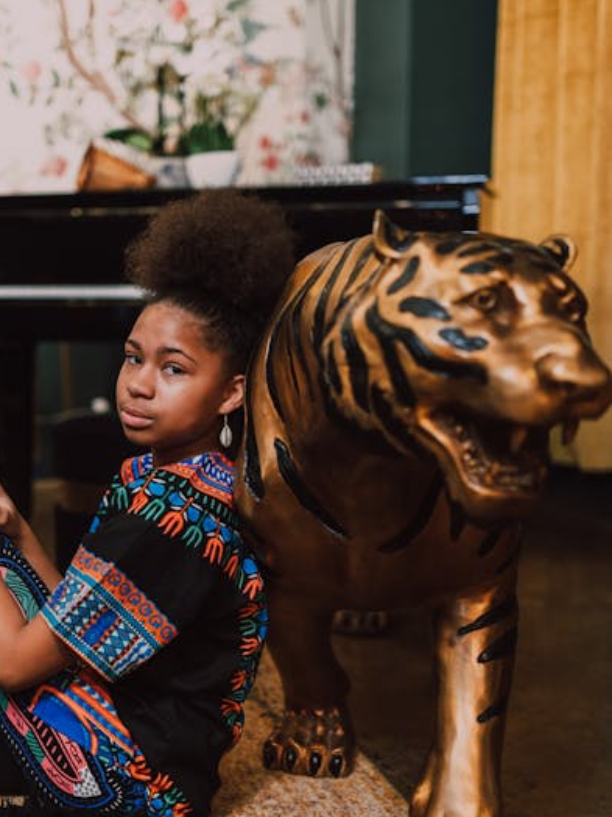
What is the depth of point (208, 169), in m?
3.443
